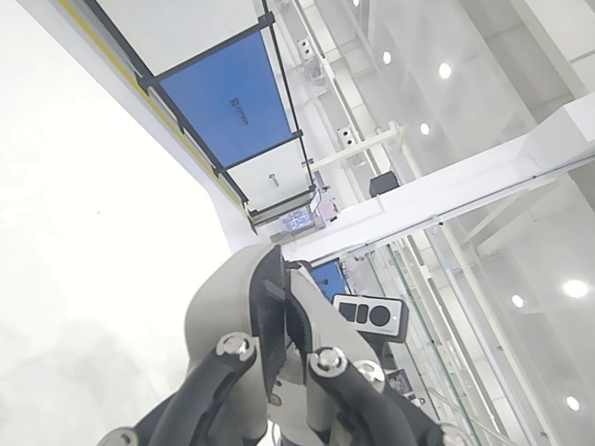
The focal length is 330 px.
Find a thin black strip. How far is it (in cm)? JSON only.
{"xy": [266, 19], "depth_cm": 175.9}
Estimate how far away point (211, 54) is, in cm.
184.6
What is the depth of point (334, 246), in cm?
351.7
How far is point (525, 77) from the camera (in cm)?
309.8
